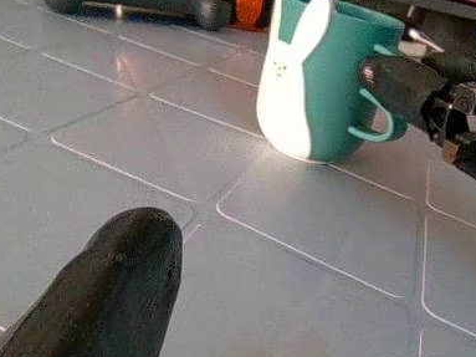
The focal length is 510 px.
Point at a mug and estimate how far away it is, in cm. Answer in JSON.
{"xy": [315, 112], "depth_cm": 30.6}
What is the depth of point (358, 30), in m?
0.28
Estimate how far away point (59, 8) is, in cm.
50.1
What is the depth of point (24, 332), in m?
0.06
